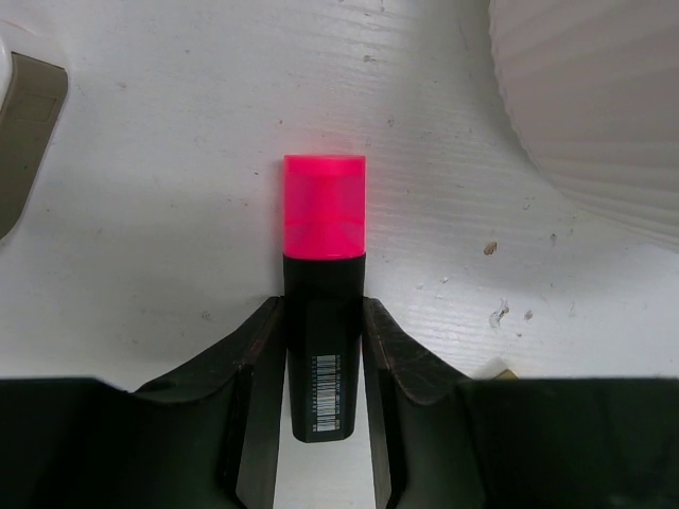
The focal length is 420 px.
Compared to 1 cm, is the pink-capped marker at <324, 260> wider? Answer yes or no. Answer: Yes
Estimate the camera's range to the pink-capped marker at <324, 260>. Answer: Approx. 13.0 cm
